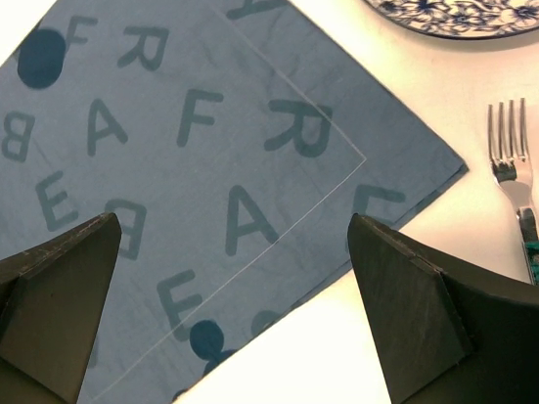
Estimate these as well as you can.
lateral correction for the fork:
right: 19.9 cm
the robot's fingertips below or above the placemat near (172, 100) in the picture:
below
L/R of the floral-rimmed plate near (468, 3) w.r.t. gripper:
right
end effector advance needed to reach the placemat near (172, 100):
21.0 cm
